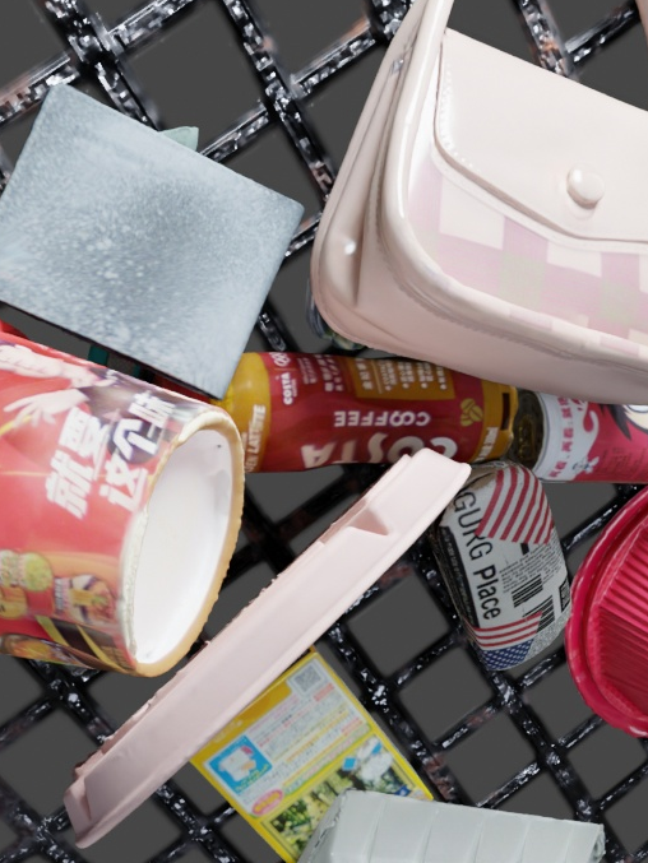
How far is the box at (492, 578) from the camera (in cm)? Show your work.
Opposite edges: (473, 466), (538, 655)
True size ≈ 10.7 cm
Apparent size = √((538 - 473)² + (655 - 466)²) = 200 px
Focal length ≈ 1170 px
Distance from the camera = focal length · true size / apparent size = 1170 · 10.7 / 200 = 62.6 cm
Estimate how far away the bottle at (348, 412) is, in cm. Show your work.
Opposite edges: (214, 402), (517, 402)
True size ≈ 14.6 cm
Apparent size = 517 - 214 = 303 px
Distance from the camera = focal length · true size / apparent size = 1170 · 14.6 / 303 = 56.4 cm
